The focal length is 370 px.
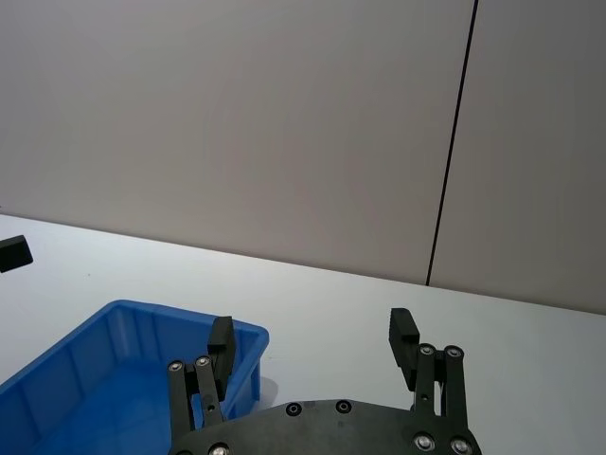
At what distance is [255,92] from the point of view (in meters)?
0.534

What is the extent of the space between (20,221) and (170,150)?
390mm

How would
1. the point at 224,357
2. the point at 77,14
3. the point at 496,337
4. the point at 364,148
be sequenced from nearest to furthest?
the point at 224,357, the point at 496,337, the point at 364,148, the point at 77,14

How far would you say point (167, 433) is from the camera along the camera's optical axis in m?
0.328

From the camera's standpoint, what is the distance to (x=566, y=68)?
1.350ft

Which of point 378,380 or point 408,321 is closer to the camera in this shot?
point 408,321

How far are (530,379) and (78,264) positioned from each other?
0.645 meters

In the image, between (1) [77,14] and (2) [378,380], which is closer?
(2) [378,380]

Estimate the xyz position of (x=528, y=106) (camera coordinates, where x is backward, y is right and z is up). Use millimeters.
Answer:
(-439, 270, 144)

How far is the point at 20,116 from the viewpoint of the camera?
662 mm

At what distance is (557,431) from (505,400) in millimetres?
46

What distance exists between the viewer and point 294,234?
0.607m

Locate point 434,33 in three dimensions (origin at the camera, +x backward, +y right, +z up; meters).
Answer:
(-0.443, 0.159, 0.232)

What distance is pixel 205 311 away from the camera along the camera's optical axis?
1.630ft

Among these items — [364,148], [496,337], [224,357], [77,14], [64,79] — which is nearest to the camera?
[224,357]

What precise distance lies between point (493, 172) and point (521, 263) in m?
0.138

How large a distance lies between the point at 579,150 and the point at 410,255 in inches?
9.68

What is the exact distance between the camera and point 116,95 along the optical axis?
59.4cm

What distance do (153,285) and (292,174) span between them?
0.263 meters

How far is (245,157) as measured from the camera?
22.64 inches

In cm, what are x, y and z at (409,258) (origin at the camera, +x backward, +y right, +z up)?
(-56.4, 16.4, -4.6)

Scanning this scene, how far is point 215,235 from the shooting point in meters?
0.651

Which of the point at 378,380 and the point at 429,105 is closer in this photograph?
the point at 378,380
